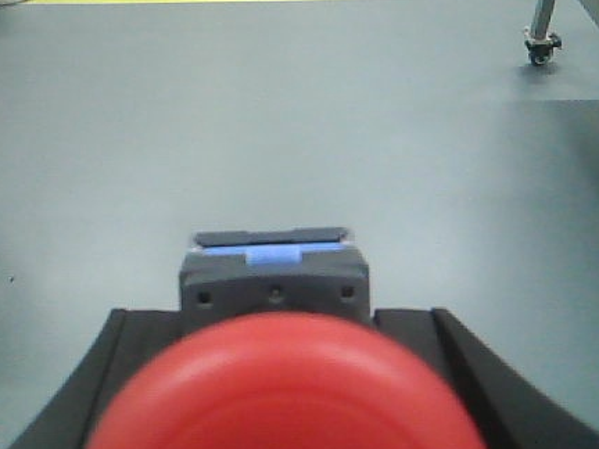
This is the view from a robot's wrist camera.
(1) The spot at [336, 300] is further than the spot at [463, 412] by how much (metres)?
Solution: 0.02 m.
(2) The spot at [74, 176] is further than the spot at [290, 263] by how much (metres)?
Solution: 1.66 m.
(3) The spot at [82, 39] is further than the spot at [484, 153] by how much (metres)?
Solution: 0.42 m.
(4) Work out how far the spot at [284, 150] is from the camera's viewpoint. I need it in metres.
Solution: 1.86 m.
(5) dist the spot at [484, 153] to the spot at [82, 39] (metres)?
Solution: approx 1.38 m
